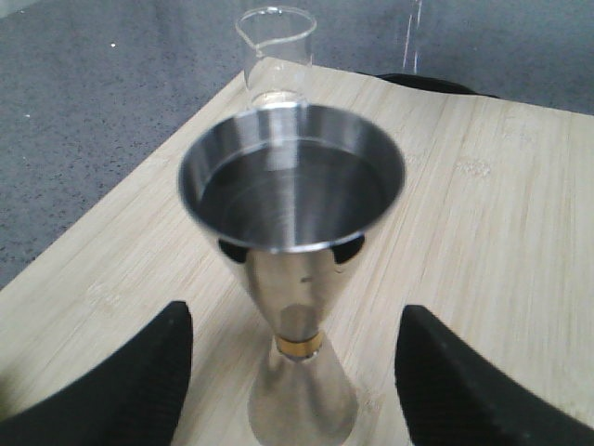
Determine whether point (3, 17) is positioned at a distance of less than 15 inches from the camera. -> No.
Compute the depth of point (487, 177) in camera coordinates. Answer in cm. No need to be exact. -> Around 27 centimeters.
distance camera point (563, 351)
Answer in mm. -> Around 194 millimeters.
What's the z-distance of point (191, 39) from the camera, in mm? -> Around 459 millimeters.
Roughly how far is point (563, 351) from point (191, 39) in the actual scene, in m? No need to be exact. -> Around 0.41 meters.
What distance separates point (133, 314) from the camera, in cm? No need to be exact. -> Around 20 centimeters.
